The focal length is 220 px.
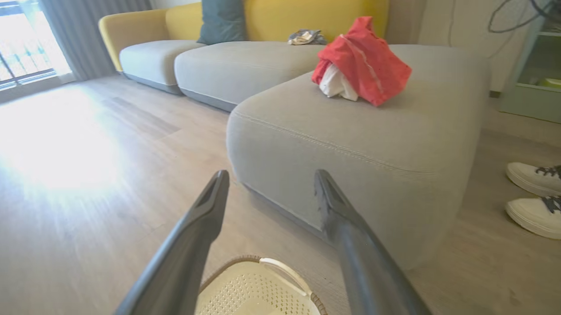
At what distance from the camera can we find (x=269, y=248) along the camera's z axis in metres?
0.625

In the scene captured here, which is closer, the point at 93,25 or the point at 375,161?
the point at 375,161

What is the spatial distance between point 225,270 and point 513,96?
164.4cm

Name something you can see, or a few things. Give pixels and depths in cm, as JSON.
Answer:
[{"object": "basket", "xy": [252, 289], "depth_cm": 48.3}, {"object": "seat", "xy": [351, 138], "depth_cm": 41.0}]

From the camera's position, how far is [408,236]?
382 mm

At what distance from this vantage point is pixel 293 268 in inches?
22.53

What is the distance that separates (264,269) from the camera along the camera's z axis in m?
0.434

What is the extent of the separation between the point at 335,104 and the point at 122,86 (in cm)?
249.0

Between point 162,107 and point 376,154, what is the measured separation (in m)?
1.625

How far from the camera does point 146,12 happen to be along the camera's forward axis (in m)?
2.206

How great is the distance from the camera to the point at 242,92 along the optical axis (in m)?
1.146

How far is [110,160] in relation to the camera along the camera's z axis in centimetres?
103.4

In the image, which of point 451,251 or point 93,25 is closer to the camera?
point 451,251

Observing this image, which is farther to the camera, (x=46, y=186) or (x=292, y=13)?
(x=292, y=13)

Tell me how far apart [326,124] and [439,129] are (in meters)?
0.206

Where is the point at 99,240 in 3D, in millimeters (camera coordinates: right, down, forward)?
(-565, 261, 663)

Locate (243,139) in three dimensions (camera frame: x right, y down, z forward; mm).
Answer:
(-100, -48, 580)

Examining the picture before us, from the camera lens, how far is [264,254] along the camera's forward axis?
1.994 ft
